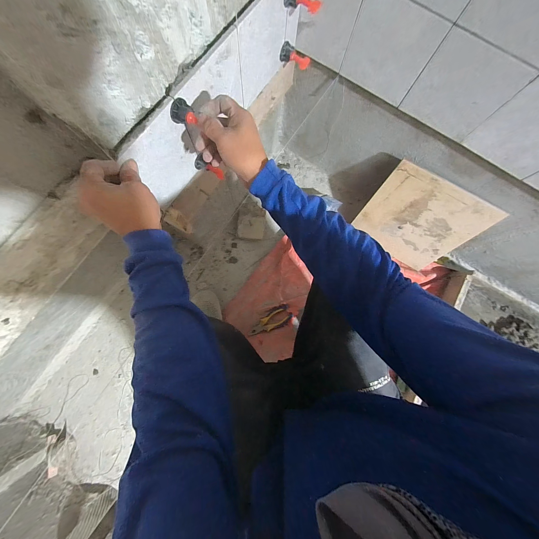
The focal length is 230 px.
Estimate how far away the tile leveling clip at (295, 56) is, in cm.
47.0
